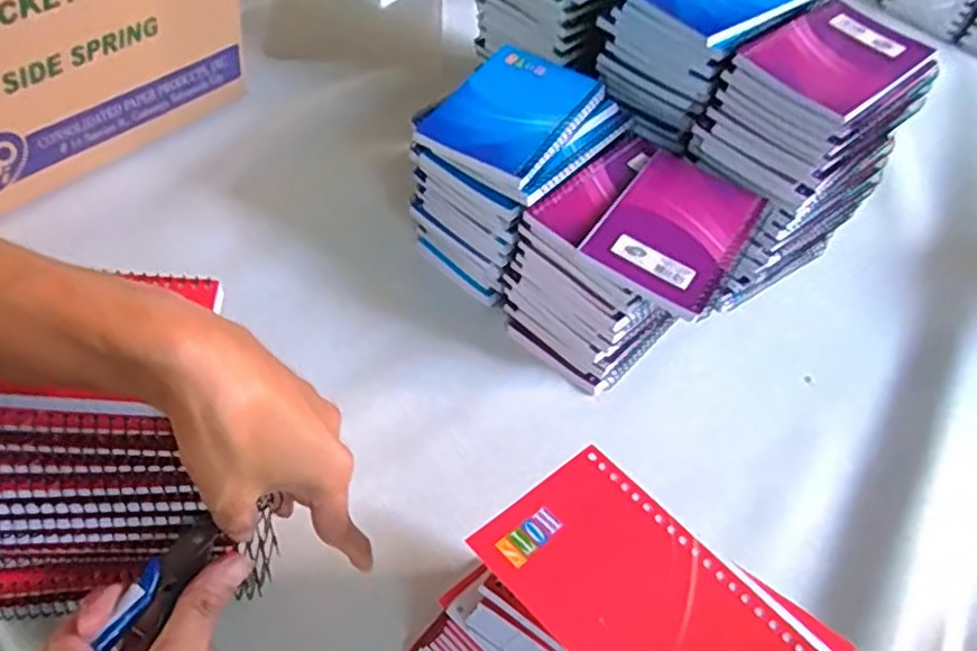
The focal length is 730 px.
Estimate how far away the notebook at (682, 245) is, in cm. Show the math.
Edges: (710, 173), (639, 292)
True size ≈ 8.9 cm
Apparent size = sqrt((710 - 639)^2 + (292 - 173)^2) = 139 px
Depth = focal length * true size / apparent size = 730 * 8.9 / 139 = 46.7 cm
